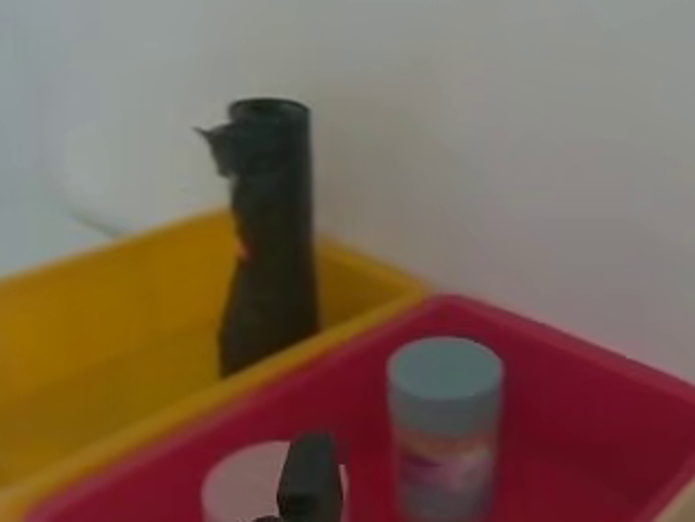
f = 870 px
If I'm looking through this camera, how far away is the point at x=109, y=226, in inches? 28.8 inches
I need to know: is the point at x=317, y=151 over 50 inches from the camera? Return a boolean. false
camera to the point at x=649, y=397 longer than camera to the point at x=113, y=21? Return a boolean. false
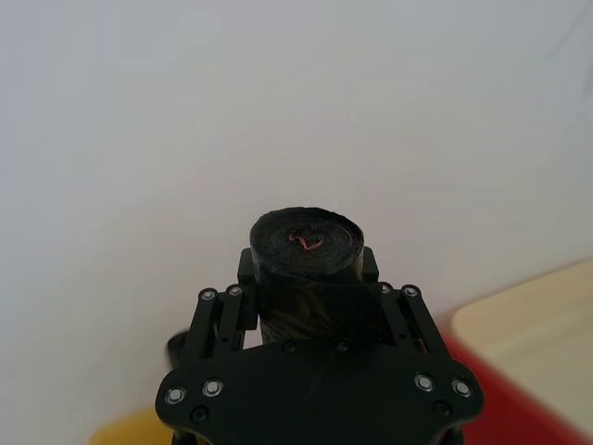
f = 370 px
If I'm looking through this camera, how far away is the point at x=453, y=262, in inches? 17.3 inches
I need to know: is the point at x=396, y=140 over 20 inches from the camera? Return a boolean. false
camera to the point at x=283, y=392 longer than camera to the point at x=245, y=161? Return a boolean. false
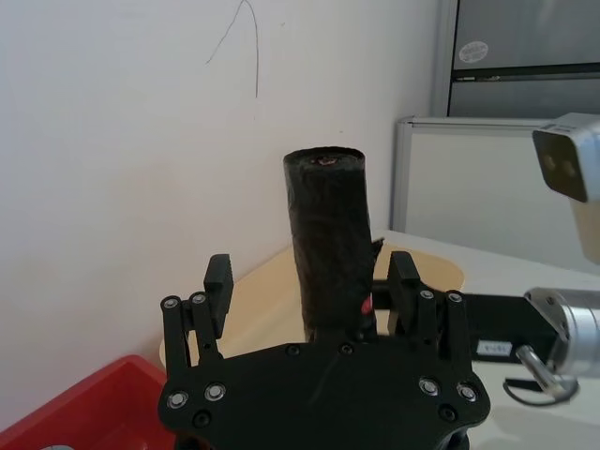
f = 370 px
If I'm looking through this camera, how far away is the point at x=22, y=59, in inches? 9.7 inches
I need to know: is the point at x=503, y=136 over 13 inches from the camera? Return a boolean. true
camera to the point at x=276, y=222 longer than camera to the point at x=130, y=158? Return a boolean. true
